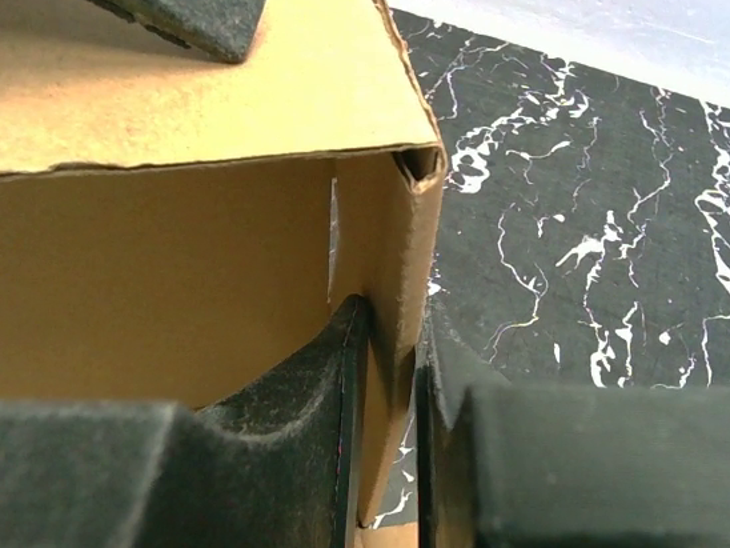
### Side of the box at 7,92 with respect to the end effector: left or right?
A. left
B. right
A

